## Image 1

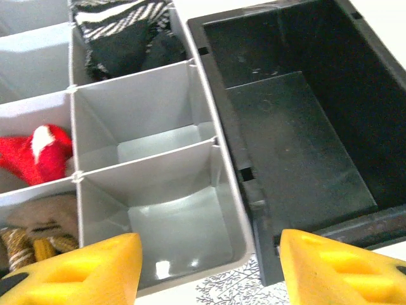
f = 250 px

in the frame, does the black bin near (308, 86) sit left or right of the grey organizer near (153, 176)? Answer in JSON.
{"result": "right"}
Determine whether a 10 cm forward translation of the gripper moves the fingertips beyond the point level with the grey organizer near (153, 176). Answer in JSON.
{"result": true}
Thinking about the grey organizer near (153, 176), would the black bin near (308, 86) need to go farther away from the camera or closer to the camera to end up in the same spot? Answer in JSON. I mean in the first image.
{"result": "closer"}
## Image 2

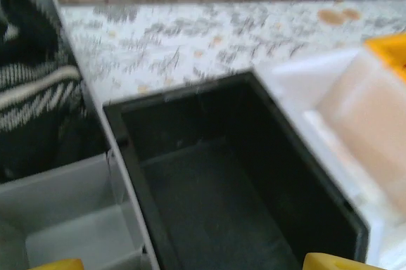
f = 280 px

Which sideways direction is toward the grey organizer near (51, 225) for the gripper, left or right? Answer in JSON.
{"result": "left"}
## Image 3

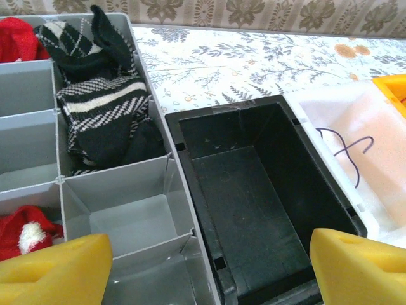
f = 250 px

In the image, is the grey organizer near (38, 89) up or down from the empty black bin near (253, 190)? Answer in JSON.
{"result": "up"}
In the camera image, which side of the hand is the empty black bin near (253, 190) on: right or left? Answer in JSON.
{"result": "right"}
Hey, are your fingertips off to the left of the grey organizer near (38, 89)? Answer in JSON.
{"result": false}
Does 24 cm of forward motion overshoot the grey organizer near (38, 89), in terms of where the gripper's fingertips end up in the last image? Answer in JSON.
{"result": true}
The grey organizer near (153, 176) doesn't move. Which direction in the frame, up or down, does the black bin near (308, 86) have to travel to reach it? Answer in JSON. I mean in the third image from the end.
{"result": "down"}
